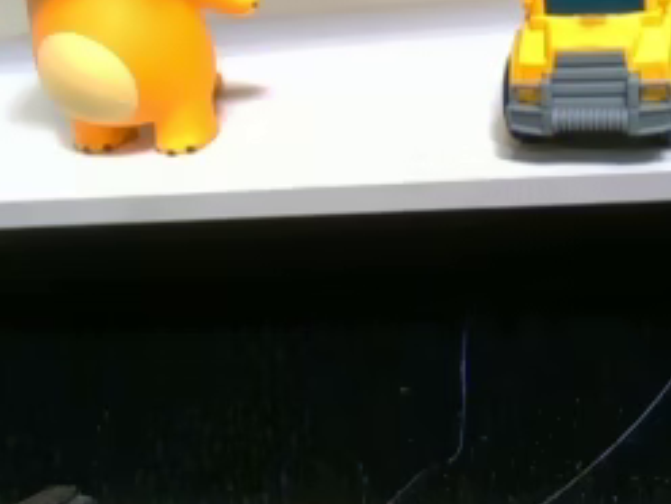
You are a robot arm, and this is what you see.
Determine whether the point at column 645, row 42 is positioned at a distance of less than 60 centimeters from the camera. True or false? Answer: True.
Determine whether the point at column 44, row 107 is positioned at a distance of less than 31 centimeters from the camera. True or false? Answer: False.
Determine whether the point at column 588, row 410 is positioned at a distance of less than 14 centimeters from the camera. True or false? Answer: False.
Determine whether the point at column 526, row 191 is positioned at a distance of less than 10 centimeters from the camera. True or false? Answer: False.
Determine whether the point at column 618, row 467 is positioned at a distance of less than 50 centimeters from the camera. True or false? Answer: True.
